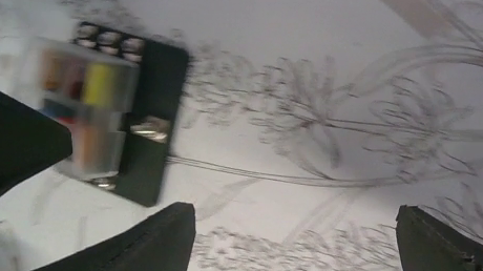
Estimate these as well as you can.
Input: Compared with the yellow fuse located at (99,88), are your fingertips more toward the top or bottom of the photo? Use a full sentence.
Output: The fingertips are closer to the bottom edge than the yellow fuse located at (99,88).
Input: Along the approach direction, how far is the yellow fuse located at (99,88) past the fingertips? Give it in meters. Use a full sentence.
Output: The along-axis distance from the fingertips to the yellow fuse located at (99,88) works out to 0.07 meters.
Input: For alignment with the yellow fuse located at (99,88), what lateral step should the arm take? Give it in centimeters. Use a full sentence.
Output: I need to move sideways to line up with the yellow fuse located at (99,88), and the move is 9 centimeters left.
